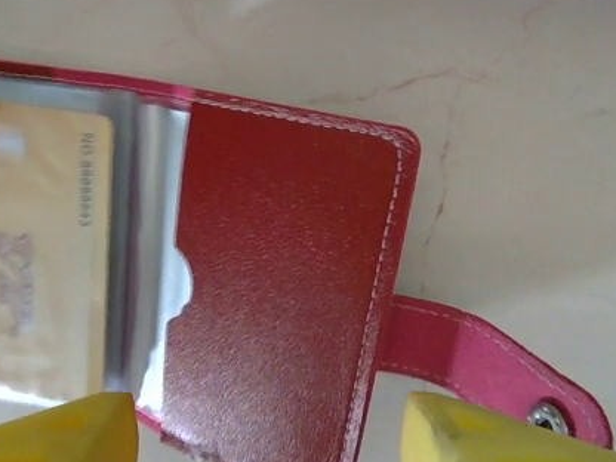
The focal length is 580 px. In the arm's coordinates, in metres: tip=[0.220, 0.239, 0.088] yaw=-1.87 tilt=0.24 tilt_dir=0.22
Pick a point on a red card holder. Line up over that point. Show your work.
Red card holder: pixel (296, 196)
Spot straight below the gripper: (296, 288)
Offset right in the picture ~ -0.001 m
Offset up in the picture ~ 0.024 m
Picture right, in the arm's axes = (cos(yaw), sin(yaw)) = (cos(-1.87), sin(-1.87)) = (-0.295, -0.956)
Picture up, in the arm's axes = (-sin(yaw), cos(yaw)) = (0.956, -0.295)
Move = offset right * picture right + offset up * picture up = -0.001 * (-0.295, -0.956) + 0.024 * (0.956, -0.295) = (0.023, -0.006) m
New position = tip + move = (0.220, 0.239) + (0.023, -0.006) = (0.243, 0.233) m
Length of the move = sqrt(0.023**2 + (-0.006)**2) = 0.024 m
Lined up to begin with (within 0.02 m)? 0.024 >= 0.02, so no
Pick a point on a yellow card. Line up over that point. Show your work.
Yellow card: pixel (14, 176)
Spot straight below the gripper: (296, 288)
Offset right in the picture ~ -0.075 m
Offset up in the picture ~ 0.027 m
Picture right, in the arm's axes = (cos(yaw), sin(yaw)) = (cos(-1.87), sin(-1.87)) = (-0.295, -0.956)
Picture up, in the arm's axes = (-sin(yaw), cos(yaw)) = (0.956, -0.295)
Move = offset right * picture right + offset up * picture up = -0.075 * (-0.295, -0.956) + 0.027 * (0.956, -0.295) = (0.048, 0.064) m
New position = tip + move = (0.220, 0.239) + (0.048, 0.064) = (0.268, 0.303) m
Length of the move = sqrt(0.048**2 + 0.064**2) = 0.080 m
Lined up to begin with (within 0.02 m)? 0.080 >= 0.02, so no
